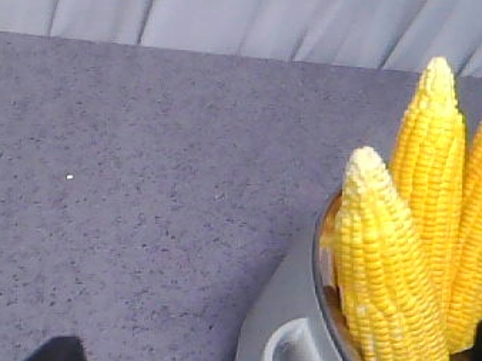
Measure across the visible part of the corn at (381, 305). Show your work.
Real size ≈ 4.2 cm
Edges: (345, 316), (432, 291)
Size in the image = √((432 - 345)² + (316 - 291)²) = 91 px
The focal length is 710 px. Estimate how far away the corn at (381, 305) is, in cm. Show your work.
Distance = focal length · real size / size in the image = 710 · 4.2 / 91 = 32.8 cm
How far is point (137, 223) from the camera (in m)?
0.514
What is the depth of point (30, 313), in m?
0.428
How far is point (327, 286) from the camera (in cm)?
34.1
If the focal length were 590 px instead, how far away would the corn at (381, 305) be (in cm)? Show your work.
Distance = focal length · real size / size in the image = 590 · 4.2 / 91 = 27.2 cm
